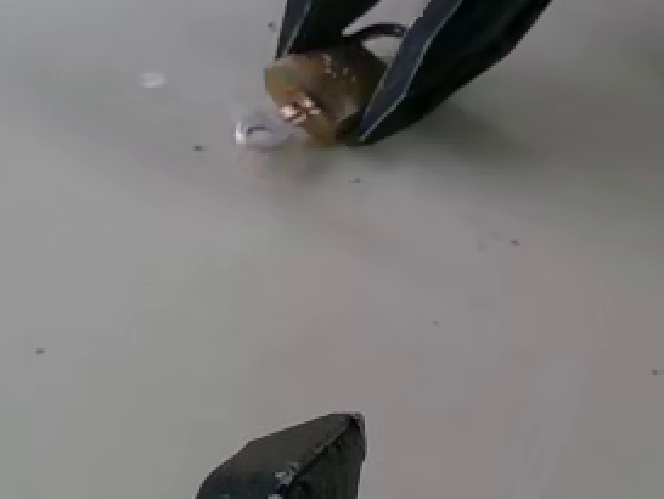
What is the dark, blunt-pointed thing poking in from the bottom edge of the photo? It looks like the tip of a gripper finger.
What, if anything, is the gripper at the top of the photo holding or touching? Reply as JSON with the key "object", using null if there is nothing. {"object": "brownish-gold padlock"}
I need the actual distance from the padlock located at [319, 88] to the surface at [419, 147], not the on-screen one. 3 cm.
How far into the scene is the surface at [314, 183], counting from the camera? 23 cm.
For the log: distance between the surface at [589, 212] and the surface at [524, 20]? 5 cm.
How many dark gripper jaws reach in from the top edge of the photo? Two dark jaws reach in from the top edge.
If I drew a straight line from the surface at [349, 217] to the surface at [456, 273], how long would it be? 3 cm.
